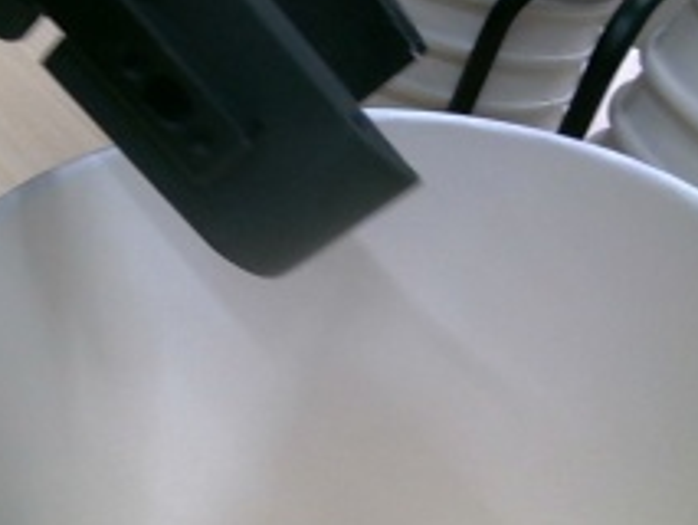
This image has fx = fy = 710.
Q1. Depth reading at pixel <581, 319>?
1) 1.3 centimeters 2) 9.3 centimeters 3) 4.9 centimeters 4) 2.5 centimeters
A1. 2) 9.3 centimeters

Q2. Please tell me the depth of pixel <31, 146> as seen from the camera.
1) 60.8 centimeters 2) 28.0 centimeters
A2. 2) 28.0 centimeters

Q3. Now find how far pixel <109, 241> is from pixel <581, 319>.
1) 10.8 centimeters 2) 34.5 centimeters 3) 6.0 centimeters 4) 19.3 centimeters
A3. 3) 6.0 centimeters

Q4. How far does pixel <116, 44> lie from the point of view of this shot?
1) 4.1 centimeters 2) 7.3 centimeters
A4. 2) 7.3 centimeters

